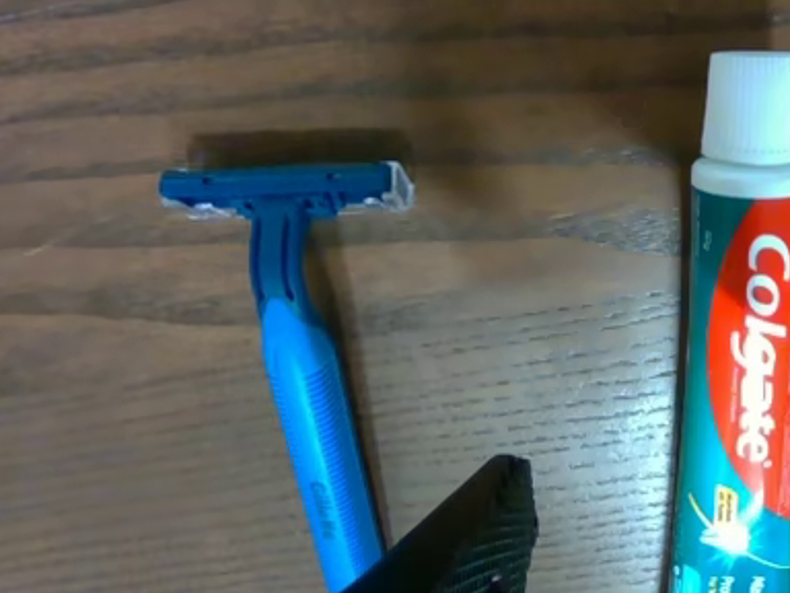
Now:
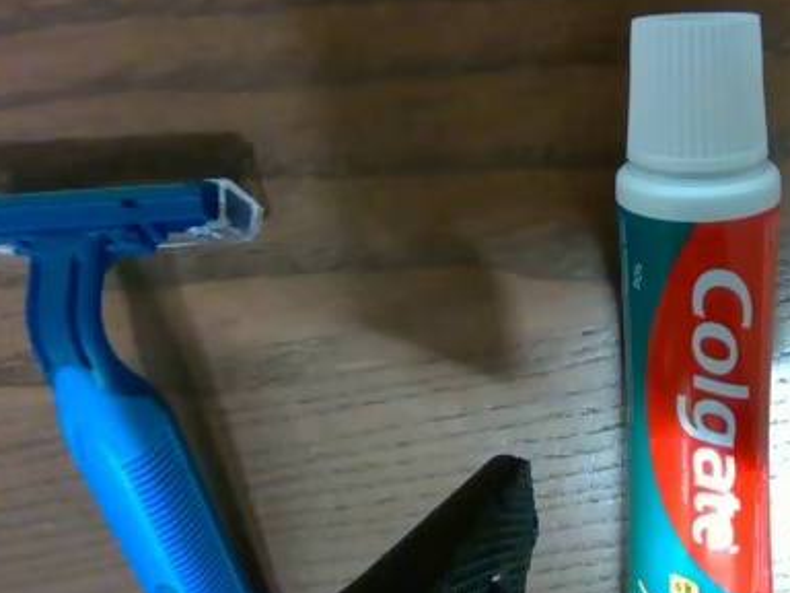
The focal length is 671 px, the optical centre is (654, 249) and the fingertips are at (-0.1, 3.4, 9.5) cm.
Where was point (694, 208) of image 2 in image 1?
[752, 189]
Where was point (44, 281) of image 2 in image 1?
[263, 233]
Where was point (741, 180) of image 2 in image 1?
[786, 170]
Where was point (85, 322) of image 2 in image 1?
[292, 265]
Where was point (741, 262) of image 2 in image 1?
[785, 230]
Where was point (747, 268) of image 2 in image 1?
[789, 235]
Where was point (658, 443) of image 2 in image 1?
[714, 372]
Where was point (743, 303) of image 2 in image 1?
[785, 262]
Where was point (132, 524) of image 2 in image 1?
[302, 425]
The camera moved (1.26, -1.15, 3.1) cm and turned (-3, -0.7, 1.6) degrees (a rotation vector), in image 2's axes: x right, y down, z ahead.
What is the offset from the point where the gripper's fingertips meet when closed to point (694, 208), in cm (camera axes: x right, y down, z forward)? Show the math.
Same point in image 1: (752, 189)
Lens distortion: small
With the camera's turn undone = (752, 189) rotated by (3, 0.7, -1.6) degrees = (759, 150)
Shift in x = 759 - 694 = 65 px
Pixels from centre = 759 - 654 = 105 px
Depth = (focal length × move right - pixels from centre × move ahead) / shift = (671 × 1.26 - 105 × 3.1) / 65 = (845.46 - 325.5) / 65 = 519.96 / 65 = 8.0 cm
Right of the camera = (x - centre x) × depth / focal length = (694 - 654) × 8.0 / 671 = 0.5 cm
Down from the camera = (y - centre y) × depth / focal length = (208 - 249) × 8.0 / 671 = -0.5 cm
From the fingertips = (right, down, depth) - fingertips = (0.5, -0.5, 8.0) - (-0.1, 3.4, 9.5) = (0.6, -3.9, -1.5) cm
Between the fingers? no
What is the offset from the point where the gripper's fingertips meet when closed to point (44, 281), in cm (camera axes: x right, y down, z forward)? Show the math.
Same point in image 1: (263, 233)
Lens distortion: small
With the camera's turn undone = (263, 233) rotated by (3, 0.7, -1.6) degrees = (272, 209)
Shift in x = 272 - 44 = 228 px
Pixels from centre = 272 - 654 = -382 px
Depth = (focal length × move right - pixels from centre × move ahead) / shift = (671 × 1.26 - (-382) × 3.1) / 228 = (845.46 - (-1184.2)) / 228 = 2029.66 / 228 = 8.9 cm
Right of the camera = (x - centre x) × depth / focal length = (44 - 654) × 8.9 / 671 = -8.1 cm
Down from the camera = (y - centre y) × depth / focal length = (281 - 249) × 8.9 / 671 = 0.4 cm
From the fingertips = (right, down, depth) - fingertips = (-8.1, 0.4, 8.9) - (-0.1, 3.4, 9.5) = (-8.0, -3.0, -0.6) cm
Between the fingers? no
